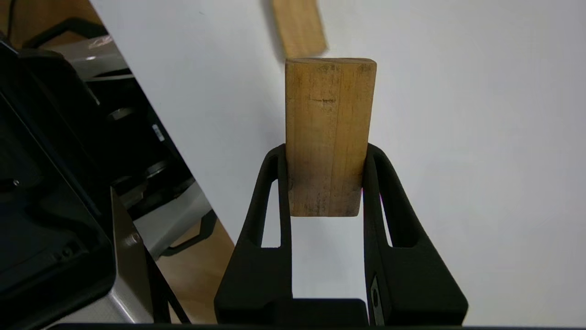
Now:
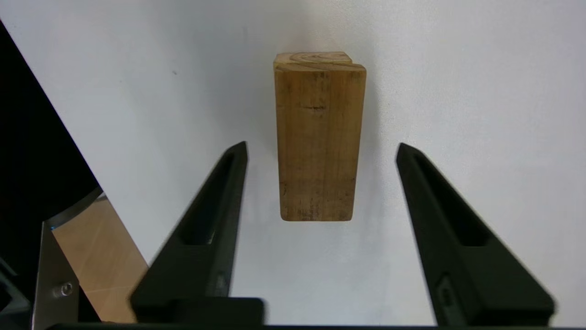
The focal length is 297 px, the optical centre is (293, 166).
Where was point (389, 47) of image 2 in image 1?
out of view
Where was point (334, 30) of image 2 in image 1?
out of view
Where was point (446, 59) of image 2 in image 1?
out of view
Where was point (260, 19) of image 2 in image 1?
out of view
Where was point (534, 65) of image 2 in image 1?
out of view
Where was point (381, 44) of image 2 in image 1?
out of view
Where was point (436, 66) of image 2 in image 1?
out of view
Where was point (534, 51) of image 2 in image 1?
out of view
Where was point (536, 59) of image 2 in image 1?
out of view
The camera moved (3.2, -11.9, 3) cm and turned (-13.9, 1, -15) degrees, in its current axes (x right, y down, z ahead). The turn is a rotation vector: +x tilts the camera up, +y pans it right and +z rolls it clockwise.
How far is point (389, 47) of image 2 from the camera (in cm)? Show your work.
Same point in image 1: out of view, so can't triangulate
Depth ≈ 16.1 cm
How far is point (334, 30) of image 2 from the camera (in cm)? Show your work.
Same point in image 1: out of view, so can't triangulate
Depth ≈ 15.5 cm
